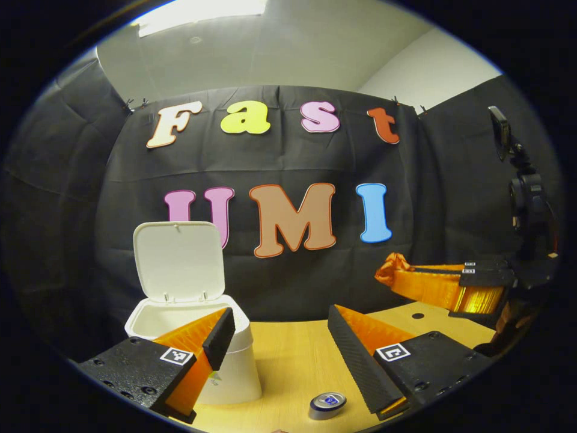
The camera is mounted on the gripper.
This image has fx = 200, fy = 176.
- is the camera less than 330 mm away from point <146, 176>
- No
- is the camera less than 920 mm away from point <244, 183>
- Yes
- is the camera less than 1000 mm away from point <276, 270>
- Yes
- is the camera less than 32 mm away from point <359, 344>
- No
